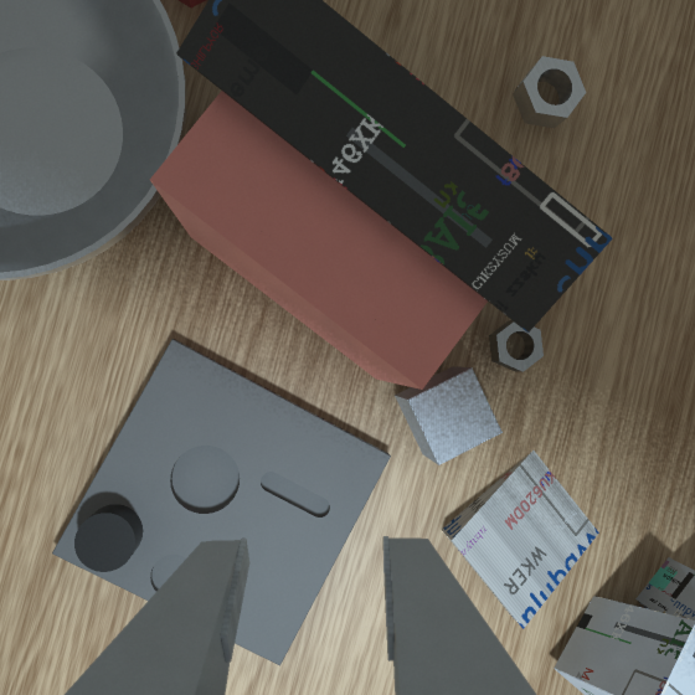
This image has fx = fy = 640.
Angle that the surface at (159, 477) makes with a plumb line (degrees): 90
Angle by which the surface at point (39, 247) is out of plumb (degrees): 45
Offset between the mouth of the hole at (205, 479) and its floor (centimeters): 0.6
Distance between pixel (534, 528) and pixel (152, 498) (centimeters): 21.1
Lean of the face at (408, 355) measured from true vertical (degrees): 90
